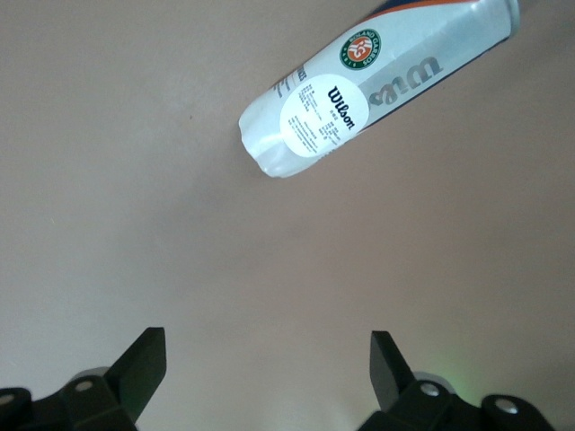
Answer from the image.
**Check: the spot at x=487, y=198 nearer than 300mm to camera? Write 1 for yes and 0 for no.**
0

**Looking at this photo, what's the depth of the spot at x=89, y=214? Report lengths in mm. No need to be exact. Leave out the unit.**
429

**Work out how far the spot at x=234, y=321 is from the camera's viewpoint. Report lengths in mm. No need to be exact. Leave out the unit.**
508

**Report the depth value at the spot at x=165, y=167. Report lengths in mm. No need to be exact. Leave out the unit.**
386

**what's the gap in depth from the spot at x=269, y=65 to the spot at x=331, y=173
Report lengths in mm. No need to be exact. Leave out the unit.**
51

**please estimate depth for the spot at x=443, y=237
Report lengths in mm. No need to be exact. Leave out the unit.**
399

